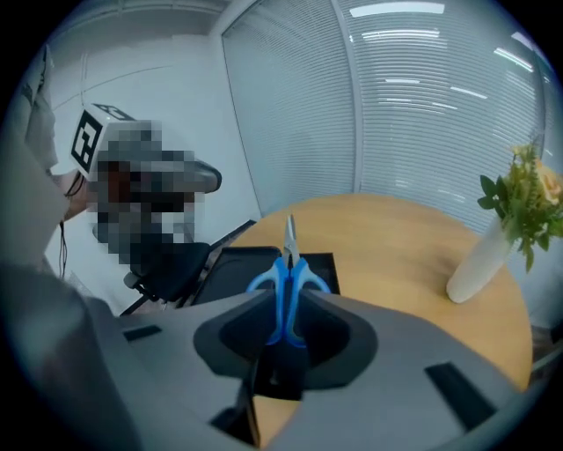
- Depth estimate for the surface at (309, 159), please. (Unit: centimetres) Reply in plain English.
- Somewhere near 85.7 centimeters.
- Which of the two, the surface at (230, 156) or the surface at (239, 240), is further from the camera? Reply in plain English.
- The farther one is the surface at (230, 156).
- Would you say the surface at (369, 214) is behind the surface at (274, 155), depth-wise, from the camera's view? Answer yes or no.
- No.
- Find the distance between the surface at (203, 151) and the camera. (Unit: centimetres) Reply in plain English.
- About 109.8 centimeters.
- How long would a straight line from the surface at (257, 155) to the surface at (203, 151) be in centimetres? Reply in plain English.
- Around 54.7 centimeters, point to point.
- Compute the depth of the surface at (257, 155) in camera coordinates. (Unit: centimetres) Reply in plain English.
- The surface at (257, 155) sits about 114.3 centimeters away.
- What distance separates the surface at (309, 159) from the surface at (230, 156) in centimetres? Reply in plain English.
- Around 91.3 centimeters.
